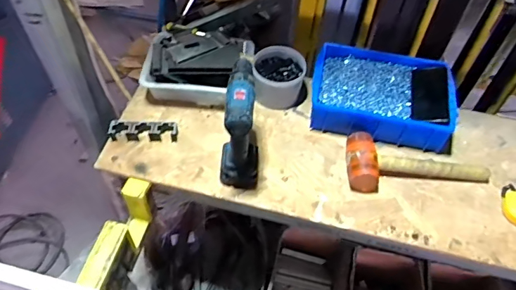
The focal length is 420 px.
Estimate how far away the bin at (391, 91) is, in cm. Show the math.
Endpoints: (311, 85), (458, 110)
Physical size ≈ 32.8 cm
Apparent size = √((458 − 311)² + (110 − 85)²) = 149 px
Distance = focal length × physical size / apparent size = 420 × 32.8 / 149 = 92.5 cm
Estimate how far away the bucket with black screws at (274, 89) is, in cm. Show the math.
Endpoints: (279, 45), (279, 109)
Physical size ≈ 14.4 cm
Apparent size = 109 − 45 = 64 px
Distance = focal length × physical size / apparent size = 420 × 14.4 / 64 = 94.5 cm
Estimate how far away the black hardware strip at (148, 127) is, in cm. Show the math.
Endpoints: (107, 130), (178, 131)
Physical size ≈ 14.8 cm
Apparent size = √((178 − 107)² + (131 − 130)²) = 71 px
Distance = focal length × physical size / apparent size = 420 × 14.8 / 71 = 87.5 cm
